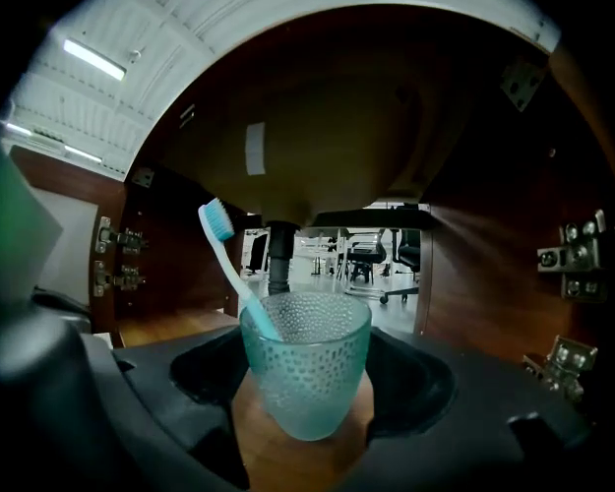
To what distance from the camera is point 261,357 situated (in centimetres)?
5.8

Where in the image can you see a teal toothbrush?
(225, 261)

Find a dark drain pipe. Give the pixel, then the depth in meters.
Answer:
[279, 255], 0.216 meters

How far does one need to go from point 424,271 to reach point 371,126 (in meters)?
0.316

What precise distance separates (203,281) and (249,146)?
1.257 feet

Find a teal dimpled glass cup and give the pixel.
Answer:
[305, 363]

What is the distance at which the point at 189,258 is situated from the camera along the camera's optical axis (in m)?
0.330

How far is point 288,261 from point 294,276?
1833 millimetres

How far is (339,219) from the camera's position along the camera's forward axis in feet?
1.188

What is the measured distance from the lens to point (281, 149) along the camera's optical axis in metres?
0.145

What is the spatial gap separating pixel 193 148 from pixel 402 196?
0.438 metres

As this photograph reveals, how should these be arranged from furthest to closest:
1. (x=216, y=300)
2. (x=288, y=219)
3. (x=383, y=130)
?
(x=216, y=300), (x=288, y=219), (x=383, y=130)

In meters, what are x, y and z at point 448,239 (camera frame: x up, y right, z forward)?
(0.014, 0.238, 0.196)

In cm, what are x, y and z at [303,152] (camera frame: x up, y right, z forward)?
(10.1, -0.4, 14.6)

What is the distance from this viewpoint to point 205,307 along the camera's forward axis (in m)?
0.366

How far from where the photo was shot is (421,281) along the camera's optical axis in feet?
0.962

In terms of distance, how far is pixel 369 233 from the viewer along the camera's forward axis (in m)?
1.434

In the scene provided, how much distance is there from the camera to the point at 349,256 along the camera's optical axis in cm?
148.5

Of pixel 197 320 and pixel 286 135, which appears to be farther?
pixel 197 320

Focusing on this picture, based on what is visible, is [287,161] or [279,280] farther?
[279,280]
